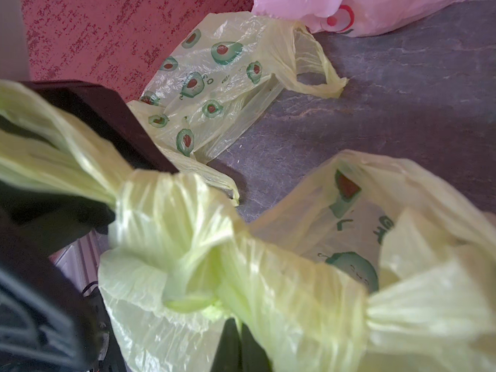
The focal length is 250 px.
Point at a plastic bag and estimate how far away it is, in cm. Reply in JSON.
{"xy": [352, 6], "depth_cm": 30.5}
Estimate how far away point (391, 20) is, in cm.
32.0
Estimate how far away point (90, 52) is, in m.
0.49
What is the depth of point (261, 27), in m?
0.44
